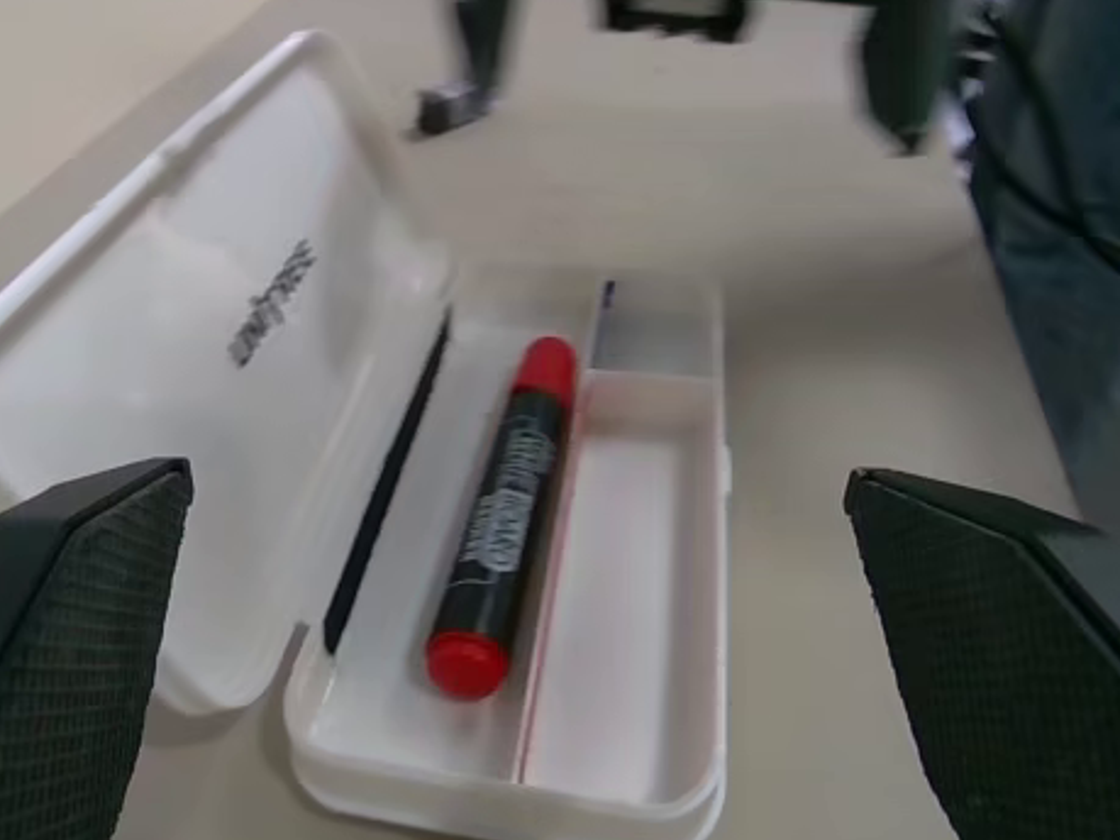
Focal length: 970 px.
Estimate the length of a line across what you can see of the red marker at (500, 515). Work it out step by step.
Actual size ≈ 1.8 cm
Edges: (472, 508), (545, 528)
Apparent size = √((545 − 472)² + (528 − 508)²) = 76 px
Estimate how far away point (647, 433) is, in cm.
27.3
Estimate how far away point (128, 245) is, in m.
0.195
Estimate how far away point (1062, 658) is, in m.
0.067
